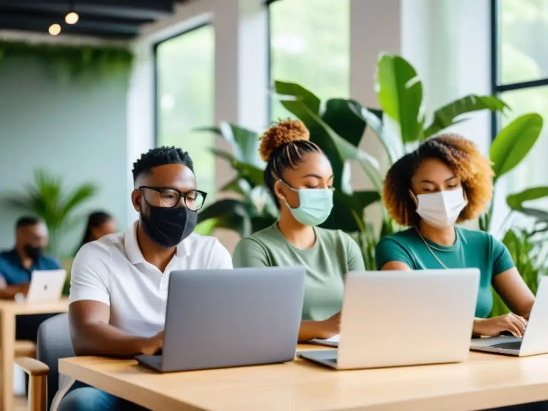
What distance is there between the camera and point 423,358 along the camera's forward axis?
69.4 inches

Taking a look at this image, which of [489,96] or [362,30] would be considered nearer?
[489,96]

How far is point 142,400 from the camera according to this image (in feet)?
4.92

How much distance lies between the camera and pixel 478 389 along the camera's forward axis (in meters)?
1.51

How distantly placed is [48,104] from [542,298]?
22.5ft

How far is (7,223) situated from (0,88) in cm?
134

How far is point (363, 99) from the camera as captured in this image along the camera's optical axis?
15.8 ft

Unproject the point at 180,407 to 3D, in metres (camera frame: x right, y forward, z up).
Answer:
(-0.17, 1.38, -0.36)

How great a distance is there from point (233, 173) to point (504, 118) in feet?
8.22

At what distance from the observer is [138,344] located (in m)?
1.79

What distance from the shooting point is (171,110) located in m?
7.99

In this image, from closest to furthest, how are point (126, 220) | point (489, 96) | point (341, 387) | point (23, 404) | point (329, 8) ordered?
point (341, 387), point (489, 96), point (23, 404), point (329, 8), point (126, 220)

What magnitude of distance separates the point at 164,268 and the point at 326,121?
1998 millimetres

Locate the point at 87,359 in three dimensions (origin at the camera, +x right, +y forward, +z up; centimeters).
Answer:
(-45, 186, -37)

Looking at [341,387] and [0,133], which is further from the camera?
[0,133]

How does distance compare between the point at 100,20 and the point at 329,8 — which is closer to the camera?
the point at 329,8

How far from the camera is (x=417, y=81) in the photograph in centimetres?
369

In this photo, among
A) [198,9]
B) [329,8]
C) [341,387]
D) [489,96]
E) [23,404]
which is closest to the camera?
[341,387]

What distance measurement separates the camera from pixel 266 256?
237 cm

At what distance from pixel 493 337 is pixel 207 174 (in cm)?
524

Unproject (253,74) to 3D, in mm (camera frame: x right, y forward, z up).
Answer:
(-166, 6445, 1085)

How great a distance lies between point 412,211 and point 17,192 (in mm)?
5878

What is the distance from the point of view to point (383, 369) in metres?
1.72
